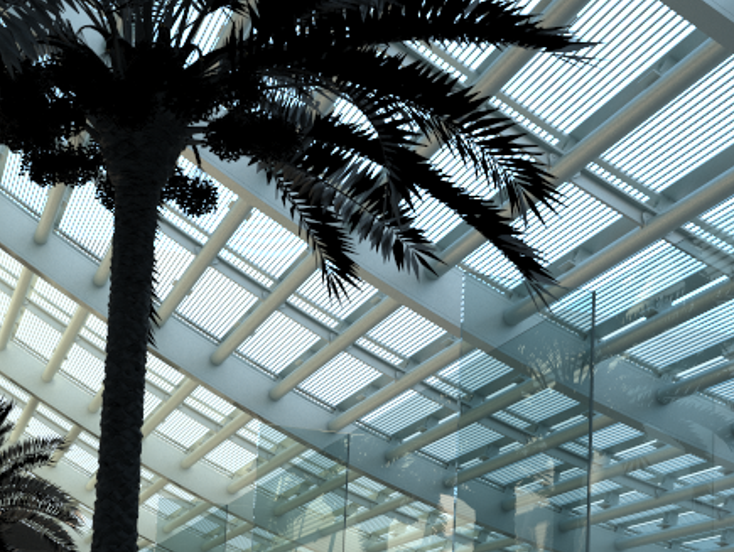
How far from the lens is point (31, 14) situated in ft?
22.8

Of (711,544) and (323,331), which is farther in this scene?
(323,331)

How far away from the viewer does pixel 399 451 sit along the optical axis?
282 inches

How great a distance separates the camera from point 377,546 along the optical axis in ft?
23.8

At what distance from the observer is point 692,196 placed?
12015 mm

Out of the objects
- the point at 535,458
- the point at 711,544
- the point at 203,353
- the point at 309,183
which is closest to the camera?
the point at 711,544

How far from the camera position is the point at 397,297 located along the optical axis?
15.2 metres

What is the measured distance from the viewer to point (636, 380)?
16.3ft

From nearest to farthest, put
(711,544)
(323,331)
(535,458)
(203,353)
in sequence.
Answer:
(711,544), (535,458), (323,331), (203,353)

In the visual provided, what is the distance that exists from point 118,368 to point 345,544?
162 cm

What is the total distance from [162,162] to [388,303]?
7819mm

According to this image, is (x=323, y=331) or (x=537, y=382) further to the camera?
(x=323, y=331)

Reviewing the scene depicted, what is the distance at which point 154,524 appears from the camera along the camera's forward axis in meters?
31.8

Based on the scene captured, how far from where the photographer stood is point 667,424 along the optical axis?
4734 millimetres

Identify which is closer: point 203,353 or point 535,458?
point 535,458

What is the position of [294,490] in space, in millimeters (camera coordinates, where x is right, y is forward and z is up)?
(-387, 7778, -1141)

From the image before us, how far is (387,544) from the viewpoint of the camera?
23.4 feet

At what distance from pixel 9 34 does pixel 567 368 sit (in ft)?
10.2

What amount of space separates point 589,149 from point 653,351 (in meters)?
7.22

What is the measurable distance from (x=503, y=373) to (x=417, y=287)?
9.93m

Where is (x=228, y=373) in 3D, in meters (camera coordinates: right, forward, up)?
(-1.93, 20.60, -1.38)

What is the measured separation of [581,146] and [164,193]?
4.03 metres

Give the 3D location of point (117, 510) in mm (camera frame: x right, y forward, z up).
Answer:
(-1365, 7924, -1275)
